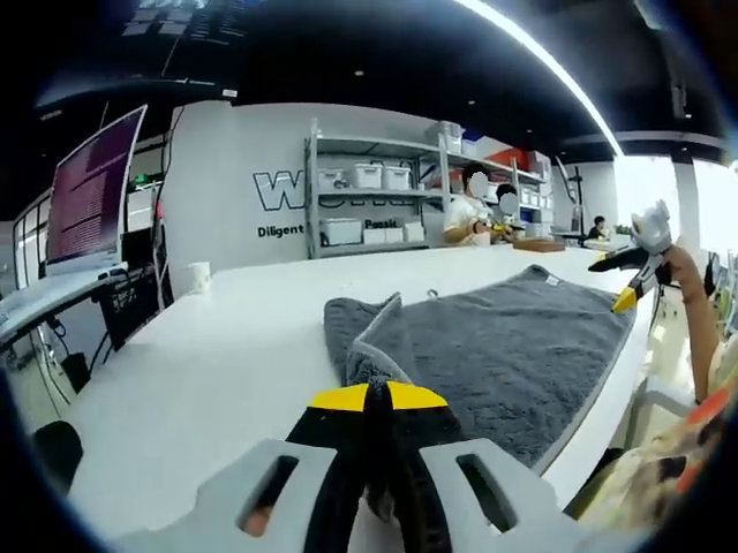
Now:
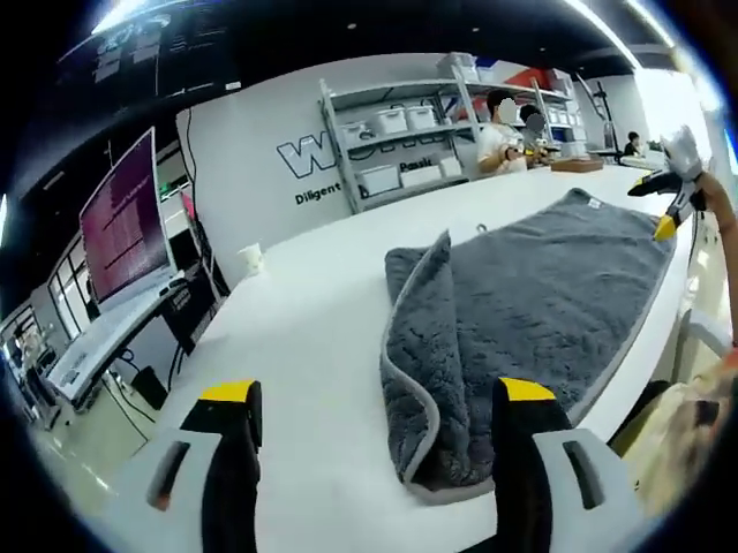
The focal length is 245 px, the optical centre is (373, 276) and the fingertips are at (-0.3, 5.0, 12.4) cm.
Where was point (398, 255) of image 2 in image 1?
[339, 304]
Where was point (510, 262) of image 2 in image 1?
[457, 329]
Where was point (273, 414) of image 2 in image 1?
[187, 435]
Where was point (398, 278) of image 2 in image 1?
[336, 327]
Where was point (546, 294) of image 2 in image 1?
[492, 364]
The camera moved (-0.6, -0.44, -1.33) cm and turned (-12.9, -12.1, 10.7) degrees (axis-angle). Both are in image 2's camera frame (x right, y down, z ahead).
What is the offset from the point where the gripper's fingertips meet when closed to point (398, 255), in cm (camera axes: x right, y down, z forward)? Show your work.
Match in image 1: (339, 304)
Lens distortion: small
With the camera's turn undone = (339, 304) rotated by (12.9, 12.1, -10.7) degrees = (392, 250)
Disparity in x = 392 - 398 = -6 px, too small to triangulate
Estimated depth ~ 35.4 cm
Right of the camera = (x - centre x) * depth / focal length = (398 - 373) * 35.4 / 245 = 3.6 cm
Down from the camera = (y - centre y) * depth / focal length = (255 - 276) * 35.4 / 245 = -3.0 cm
Offset = (right, down, depth) - fingertips = (3.6, -3.0, 35.4) - (-0.3, 5.0, 12.4) = (3.9, -8.0, 23.0) cm
Between the fingers? no
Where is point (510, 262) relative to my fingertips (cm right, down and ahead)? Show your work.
Match in image 1: (457, 329)
Lens distortion: too large to triangulate
Estimated depth ~ 29.9 cm
Right of the camera ~ 18.8 cm
Down from the camera ~ -1.9 cm
Offset = (right, down, depth) - fingertips = (18.8, -1.9, 29.9) - (-0.3, 5.0, 12.4) = (19.1, -6.9, 17.5) cm
Between the fingers? no
